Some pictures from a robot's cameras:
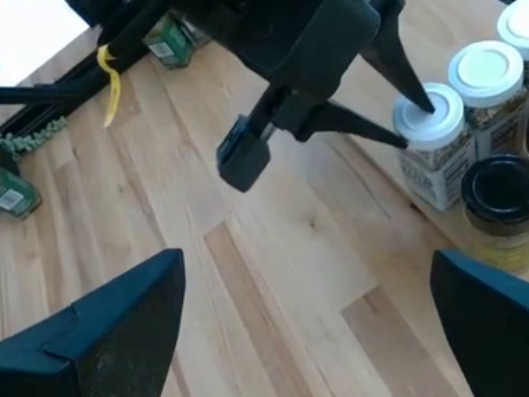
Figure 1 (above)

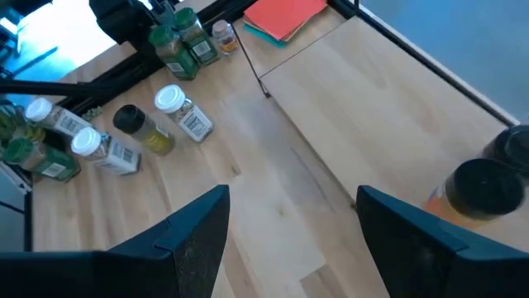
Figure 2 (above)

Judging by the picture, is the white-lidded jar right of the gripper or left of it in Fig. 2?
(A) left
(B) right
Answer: (A) left
